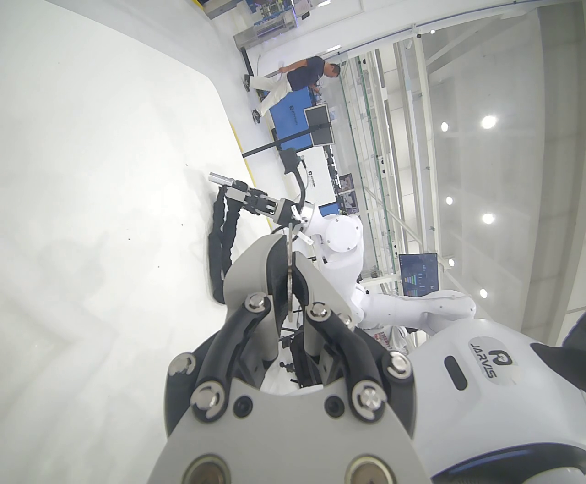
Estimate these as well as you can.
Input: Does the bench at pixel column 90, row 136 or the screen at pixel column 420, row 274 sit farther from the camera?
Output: The screen
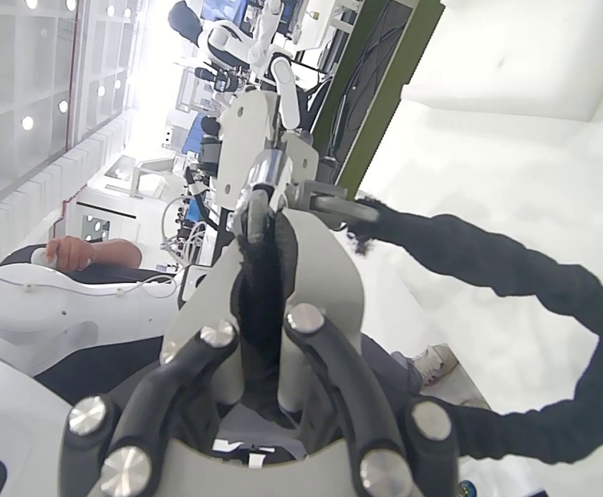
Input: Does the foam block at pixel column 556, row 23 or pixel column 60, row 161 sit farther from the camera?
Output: Pixel column 60, row 161
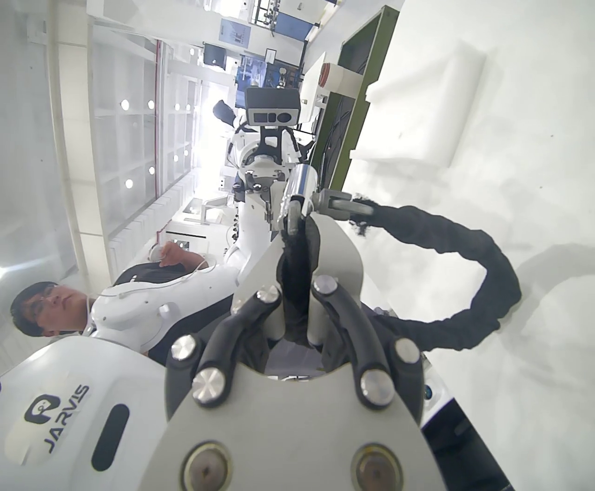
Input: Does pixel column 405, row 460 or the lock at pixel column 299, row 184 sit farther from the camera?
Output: The lock at pixel column 299, row 184
